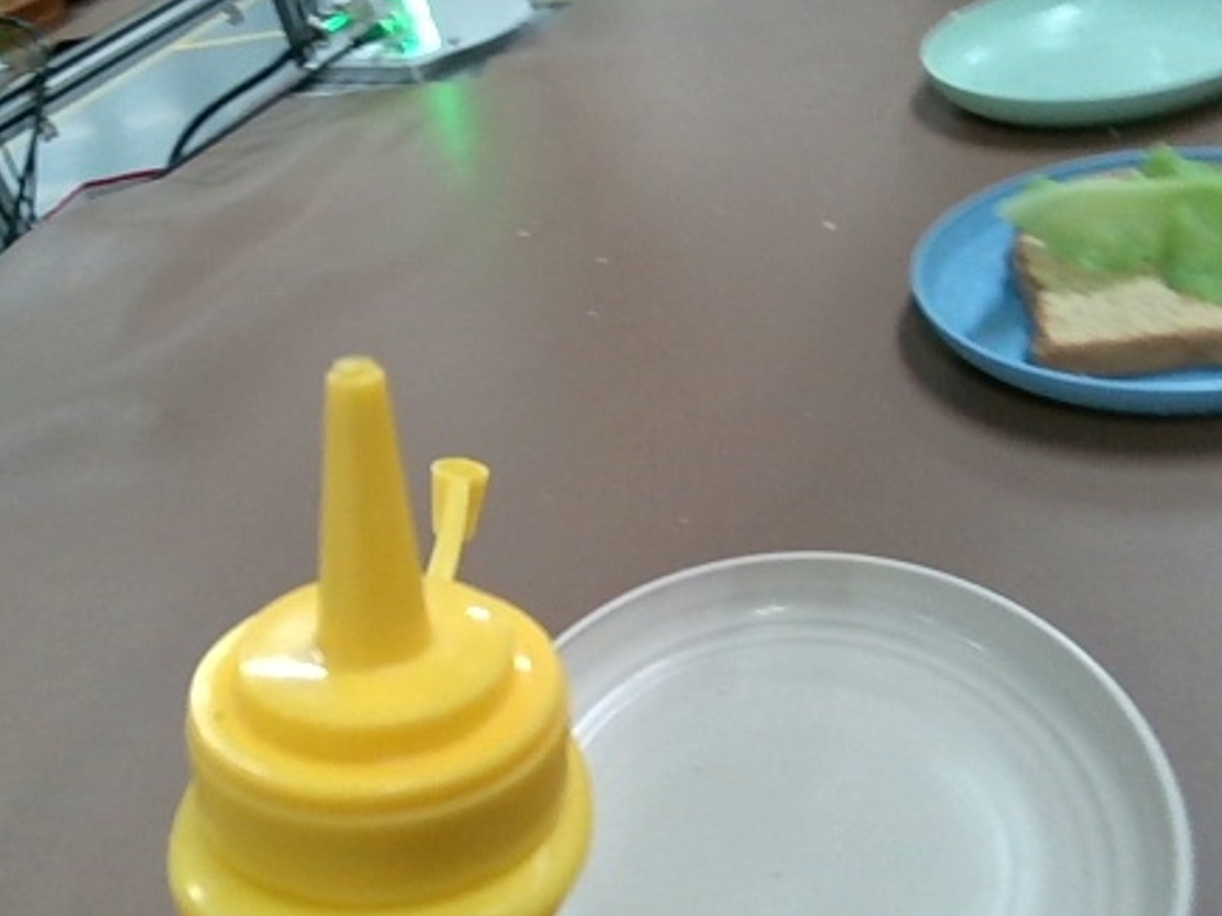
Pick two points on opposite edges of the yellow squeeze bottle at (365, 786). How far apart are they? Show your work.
True span ≈ 4.0 cm
Endpoints: (189, 712), (574, 874)
Apparent span = √((574 − 189)² + (874 − 712)²) = 418 px
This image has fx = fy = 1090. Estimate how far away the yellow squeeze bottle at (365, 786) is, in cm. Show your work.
Distance = focal length × true span / apparent span = 1090 × 4.0 / 418 = 10.4 cm
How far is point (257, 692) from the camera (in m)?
0.100
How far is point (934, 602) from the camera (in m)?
0.352
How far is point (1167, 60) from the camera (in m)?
0.635
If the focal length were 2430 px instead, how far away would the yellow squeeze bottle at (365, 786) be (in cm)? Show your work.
Distance = focal length × true span / apparent span = 2430 × 4.0 / 418 = 23.3 cm
